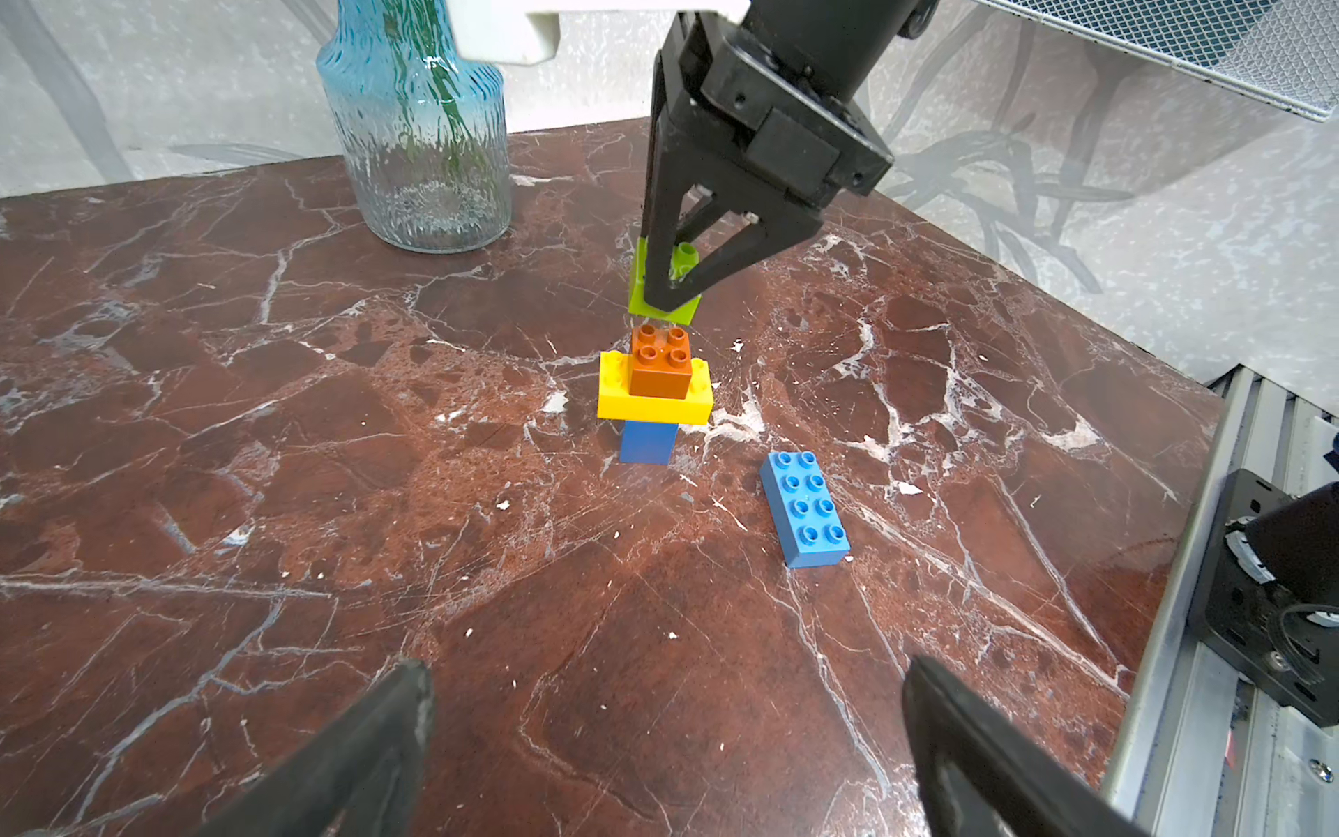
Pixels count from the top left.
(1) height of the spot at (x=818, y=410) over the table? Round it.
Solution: around 0cm
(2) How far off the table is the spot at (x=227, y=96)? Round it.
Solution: around 4cm
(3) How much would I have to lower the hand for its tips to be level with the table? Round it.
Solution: around 14cm
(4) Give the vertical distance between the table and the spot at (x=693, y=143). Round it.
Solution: around 18cm
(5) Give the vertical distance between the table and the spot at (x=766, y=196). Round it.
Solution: around 17cm
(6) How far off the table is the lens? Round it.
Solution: around 24cm
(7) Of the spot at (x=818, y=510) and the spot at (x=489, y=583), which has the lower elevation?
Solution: the spot at (x=489, y=583)
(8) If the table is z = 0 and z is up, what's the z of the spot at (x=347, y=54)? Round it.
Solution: around 12cm
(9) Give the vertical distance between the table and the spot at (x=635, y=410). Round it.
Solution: around 5cm
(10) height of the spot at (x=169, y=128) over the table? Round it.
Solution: around 2cm
